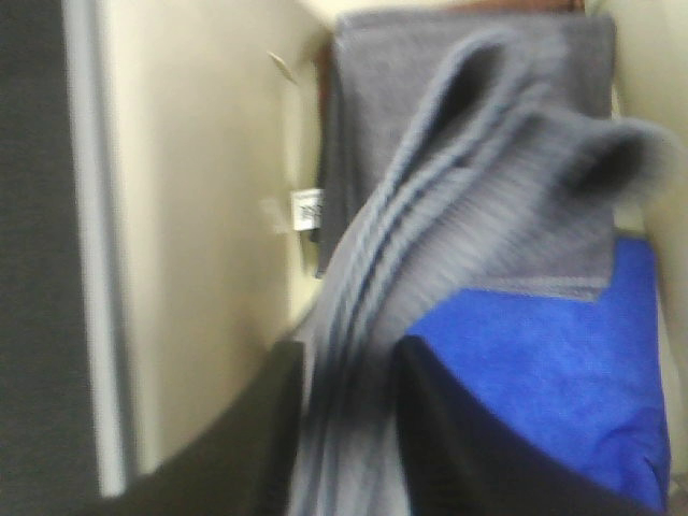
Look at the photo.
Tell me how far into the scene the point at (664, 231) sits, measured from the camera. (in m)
About 0.320 meters.
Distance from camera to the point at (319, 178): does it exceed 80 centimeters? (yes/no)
no
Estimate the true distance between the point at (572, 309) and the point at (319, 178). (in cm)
Estimated: 17.6 centimeters.
